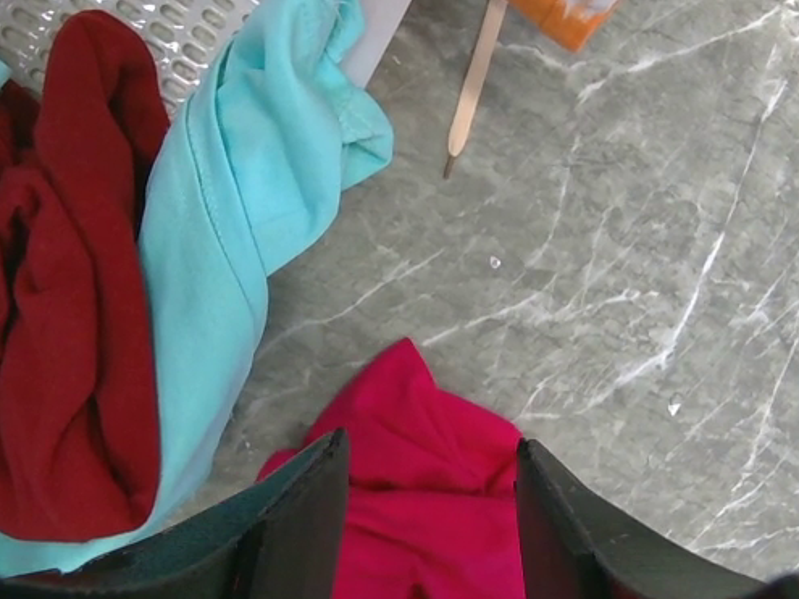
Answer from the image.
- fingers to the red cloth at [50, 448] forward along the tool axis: 3.4 centimetres
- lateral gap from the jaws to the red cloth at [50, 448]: 13.3 centimetres to the left
